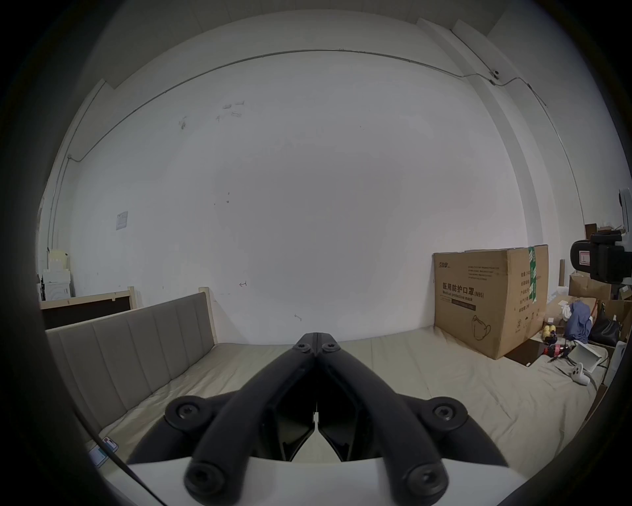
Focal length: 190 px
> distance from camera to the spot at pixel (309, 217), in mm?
I'd estimate 1120 mm.
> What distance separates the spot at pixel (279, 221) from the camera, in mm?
About 1120 mm.
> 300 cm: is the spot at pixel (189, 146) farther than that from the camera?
No.
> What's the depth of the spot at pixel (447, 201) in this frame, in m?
Its depth is about 1.114 m.
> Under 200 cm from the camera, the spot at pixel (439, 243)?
Yes.
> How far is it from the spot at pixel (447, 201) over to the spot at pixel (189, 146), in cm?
It comes to 207.4 cm.
